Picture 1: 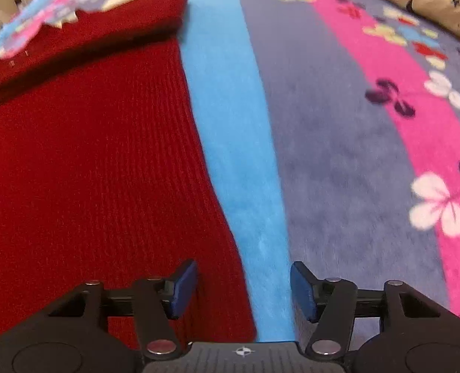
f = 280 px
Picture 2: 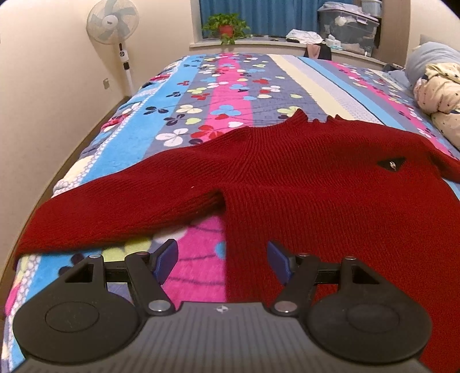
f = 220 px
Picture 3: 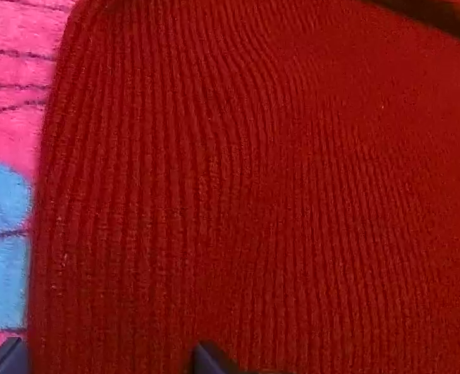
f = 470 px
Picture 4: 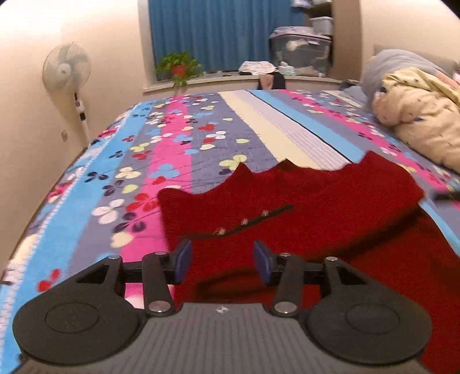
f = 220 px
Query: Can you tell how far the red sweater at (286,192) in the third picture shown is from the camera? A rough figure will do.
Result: In camera coordinates, the red sweater at (286,192) in the third picture shown has a depth of 22 centimeters.
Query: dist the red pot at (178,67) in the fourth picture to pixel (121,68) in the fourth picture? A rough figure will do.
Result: The distance from the red pot at (178,67) in the fourth picture to pixel (121,68) in the fourth picture is 53 centimeters.
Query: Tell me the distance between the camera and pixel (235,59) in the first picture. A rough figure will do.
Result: The picture puts pixel (235,59) in the first picture at a depth of 30 centimeters.
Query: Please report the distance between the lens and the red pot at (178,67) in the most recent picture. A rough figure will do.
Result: The camera is separated from the red pot at (178,67) in the most recent picture by 173 centimeters.
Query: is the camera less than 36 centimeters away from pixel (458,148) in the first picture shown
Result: Yes
